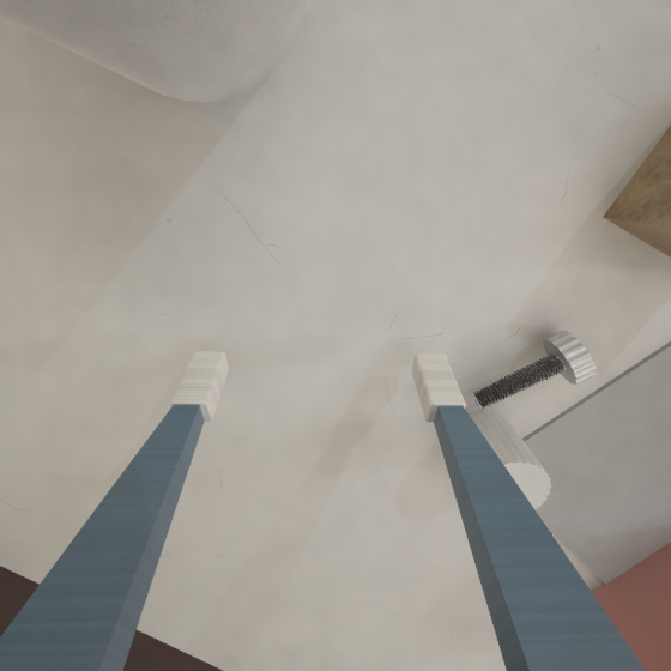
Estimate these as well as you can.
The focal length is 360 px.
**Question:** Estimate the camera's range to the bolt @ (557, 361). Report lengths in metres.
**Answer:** 0.130 m

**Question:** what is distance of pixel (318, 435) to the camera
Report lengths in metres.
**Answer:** 0.157 m

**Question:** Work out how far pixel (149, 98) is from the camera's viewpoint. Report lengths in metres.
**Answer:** 0.106 m

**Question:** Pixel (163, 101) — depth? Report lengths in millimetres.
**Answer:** 106 mm

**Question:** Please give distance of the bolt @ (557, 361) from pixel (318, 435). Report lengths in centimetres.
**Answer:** 9.9 cm

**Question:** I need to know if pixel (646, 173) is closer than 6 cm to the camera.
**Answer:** no

